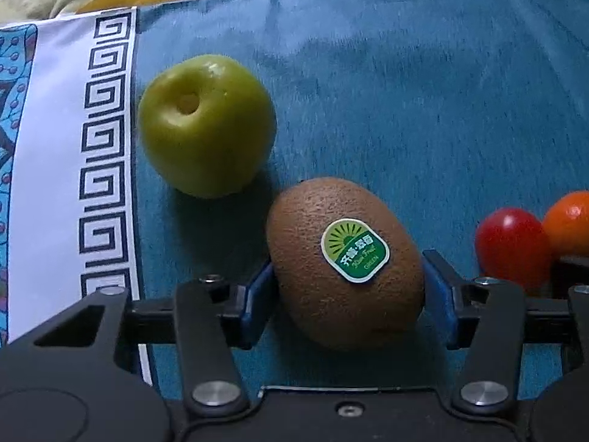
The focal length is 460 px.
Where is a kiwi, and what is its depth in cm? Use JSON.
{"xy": [356, 302], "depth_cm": 12.7}
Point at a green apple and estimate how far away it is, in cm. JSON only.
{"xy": [207, 120], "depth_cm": 15.1}
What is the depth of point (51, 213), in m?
0.168
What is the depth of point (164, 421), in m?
0.052
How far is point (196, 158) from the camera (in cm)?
15.3
